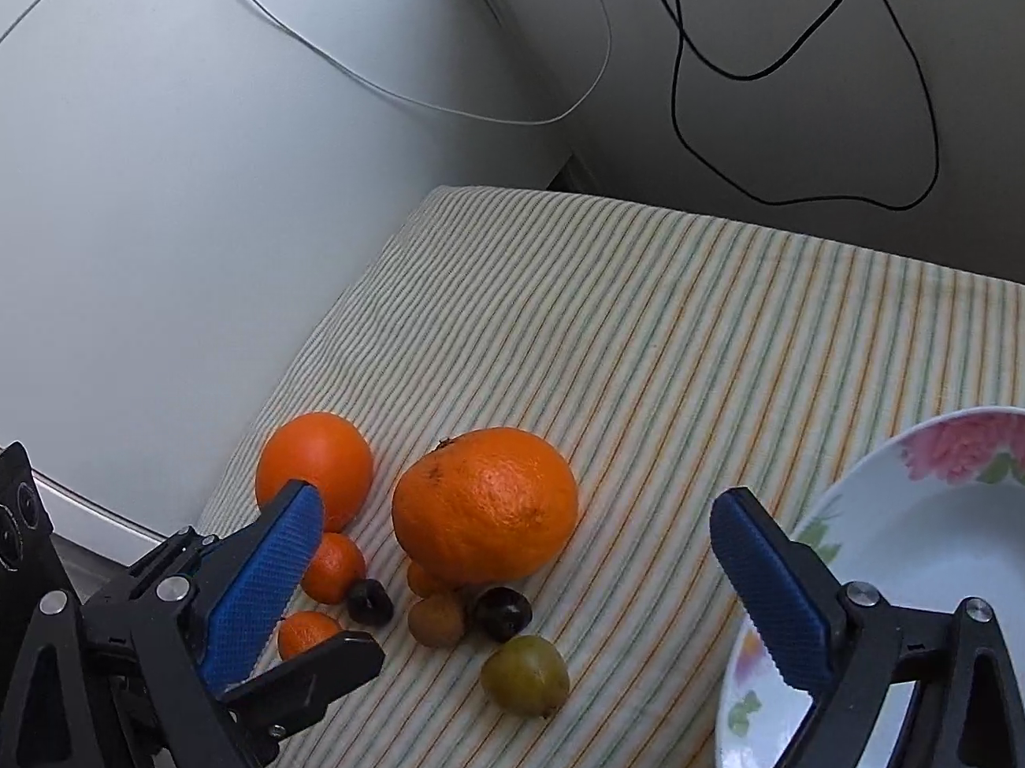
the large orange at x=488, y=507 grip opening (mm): 73
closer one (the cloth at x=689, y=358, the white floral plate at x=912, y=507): white floral plate
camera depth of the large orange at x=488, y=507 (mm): 168
